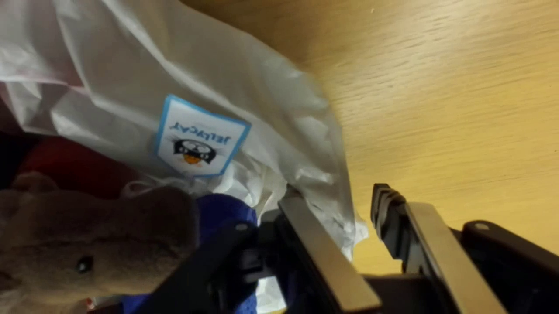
**Question:** Camera distance of the spot at (21, 176)?
(A) 0.15 m (B) 0.08 m
**Answer:** (A) 0.15 m

**Question:** What's the distance between the spot at (171, 72) and the spot at (221, 293)?
(A) 0.07 m (B) 0.11 m
**Answer:** (A) 0.07 m

**Question:** Tell me the distance from the viewpoint to the spot at (378, 108).
(A) 0.14 m (B) 0.21 m (C) 0.09 m
**Answer:** (B) 0.21 m

**Question:** Distance of the spot at (221, 293) from the lens?
(A) 0.09 m (B) 0.14 m
**Answer:** (A) 0.09 m

**Question:** Which one is deeper in the image, the spot at (409, 60) or the spot at (17, 23)?
(A) the spot at (17, 23) (B) the spot at (409, 60)
**Answer:** (B) the spot at (409, 60)

**Question:** Let me know the depth of the spot at (171, 72).
(A) 0.20 m (B) 0.37 m (C) 0.06 m (D) 0.11 m
**Answer:** (D) 0.11 m

**Question:** Distance from the spot at (378, 108) to the spot at (357, 175)?
(A) 0.07 m (B) 0.04 m
**Answer:** (A) 0.07 m

**Question:** More than 0.19 m between the camera and the spot at (357, 175)?
(A) No (B) Yes
**Answer:** (B) Yes

